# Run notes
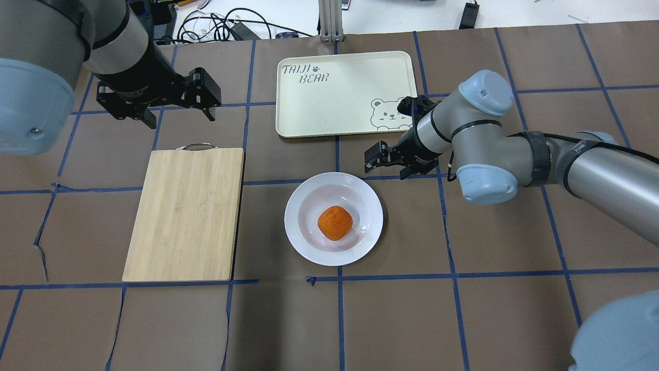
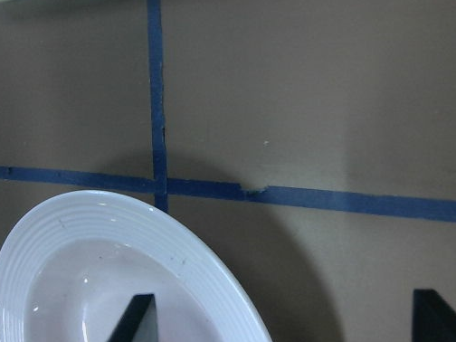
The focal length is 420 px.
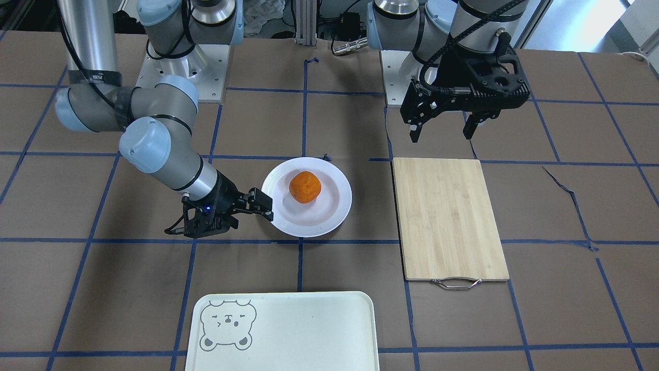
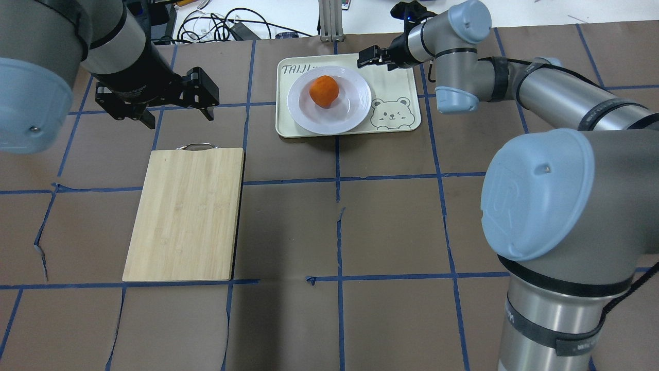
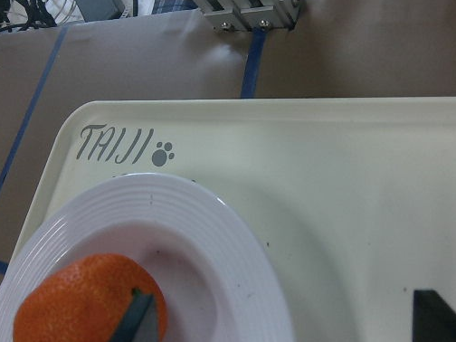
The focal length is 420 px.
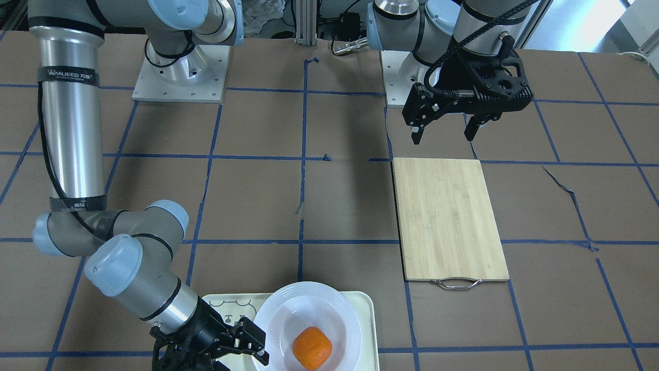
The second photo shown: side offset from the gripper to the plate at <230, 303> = 22 mm to the left
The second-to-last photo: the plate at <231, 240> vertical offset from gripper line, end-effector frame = 4 mm up
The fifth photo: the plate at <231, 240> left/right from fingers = 23 mm to the left
